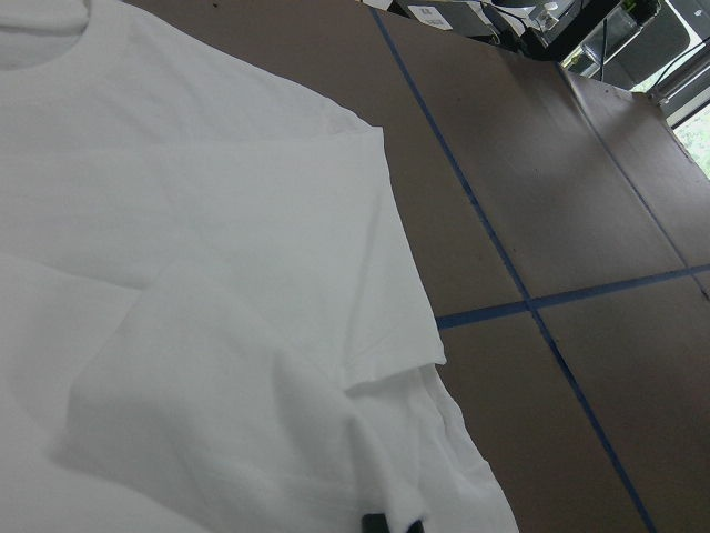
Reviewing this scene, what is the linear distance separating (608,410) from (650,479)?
0.201 ft

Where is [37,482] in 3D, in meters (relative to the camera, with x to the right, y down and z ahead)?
(-0.128, 0.086, 0.206)

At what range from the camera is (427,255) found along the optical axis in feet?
1.384

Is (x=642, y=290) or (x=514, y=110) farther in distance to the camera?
(x=514, y=110)

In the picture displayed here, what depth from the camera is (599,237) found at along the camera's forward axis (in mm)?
613

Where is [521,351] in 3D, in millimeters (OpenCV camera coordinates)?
(136, 67, 421)

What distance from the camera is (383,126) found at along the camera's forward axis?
19.28 inches

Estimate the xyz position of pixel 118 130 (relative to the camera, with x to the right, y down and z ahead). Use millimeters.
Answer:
(-149, -87, 323)

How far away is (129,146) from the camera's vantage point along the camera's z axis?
0.321 meters

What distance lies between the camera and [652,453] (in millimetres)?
445

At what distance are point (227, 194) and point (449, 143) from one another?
28.0cm

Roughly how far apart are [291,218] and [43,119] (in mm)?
158

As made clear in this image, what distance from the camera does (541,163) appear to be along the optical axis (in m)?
0.637

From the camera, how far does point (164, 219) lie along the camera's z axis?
306mm

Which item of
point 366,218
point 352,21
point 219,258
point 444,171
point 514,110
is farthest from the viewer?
point 514,110

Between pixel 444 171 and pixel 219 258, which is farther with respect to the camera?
pixel 444 171

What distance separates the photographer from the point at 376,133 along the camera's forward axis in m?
0.470

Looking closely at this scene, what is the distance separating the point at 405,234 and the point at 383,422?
6.58 inches

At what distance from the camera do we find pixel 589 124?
2.644 ft

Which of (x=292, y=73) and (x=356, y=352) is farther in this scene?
(x=292, y=73)

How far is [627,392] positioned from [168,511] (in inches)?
16.29

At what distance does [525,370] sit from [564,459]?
0.229 feet

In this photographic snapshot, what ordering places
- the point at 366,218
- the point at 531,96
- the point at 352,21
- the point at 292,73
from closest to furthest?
1. the point at 366,218
2. the point at 292,73
3. the point at 352,21
4. the point at 531,96
